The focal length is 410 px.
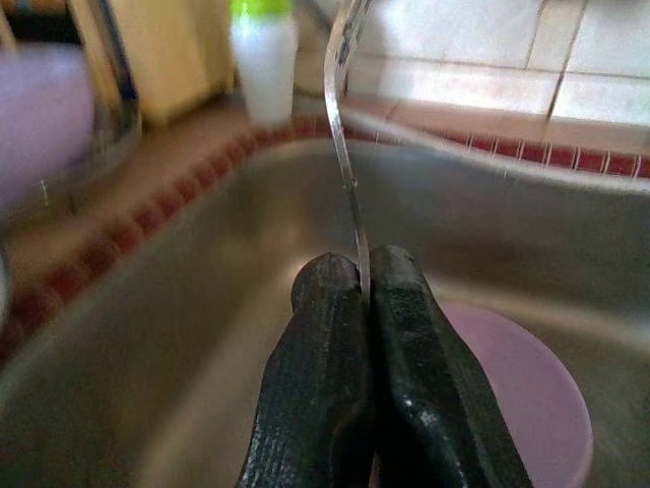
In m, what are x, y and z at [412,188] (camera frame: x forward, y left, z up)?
(0.326, -0.071, 0.039)

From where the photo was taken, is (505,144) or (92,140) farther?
(505,144)

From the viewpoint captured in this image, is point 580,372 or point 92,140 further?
point 580,372

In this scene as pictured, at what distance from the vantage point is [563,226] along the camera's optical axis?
294 mm

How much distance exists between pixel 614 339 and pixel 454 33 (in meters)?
0.278

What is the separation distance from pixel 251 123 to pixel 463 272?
0.220m

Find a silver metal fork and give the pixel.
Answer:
(334, 109)

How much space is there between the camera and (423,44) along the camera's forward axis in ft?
1.157

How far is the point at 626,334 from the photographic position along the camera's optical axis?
313 millimetres

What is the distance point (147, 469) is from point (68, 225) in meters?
0.167

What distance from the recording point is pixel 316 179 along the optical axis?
341mm

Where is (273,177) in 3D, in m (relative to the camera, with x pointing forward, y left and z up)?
(0.332, 0.041, 0.048)

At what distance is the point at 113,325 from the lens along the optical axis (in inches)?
8.85

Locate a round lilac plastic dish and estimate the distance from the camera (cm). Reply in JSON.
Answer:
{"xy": [523, 391], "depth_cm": 25.8}

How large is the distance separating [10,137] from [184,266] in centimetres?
11.8

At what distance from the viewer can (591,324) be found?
1.059 feet

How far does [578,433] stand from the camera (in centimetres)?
22.6

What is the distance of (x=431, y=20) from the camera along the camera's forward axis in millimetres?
342

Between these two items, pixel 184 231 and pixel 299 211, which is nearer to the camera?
pixel 184 231
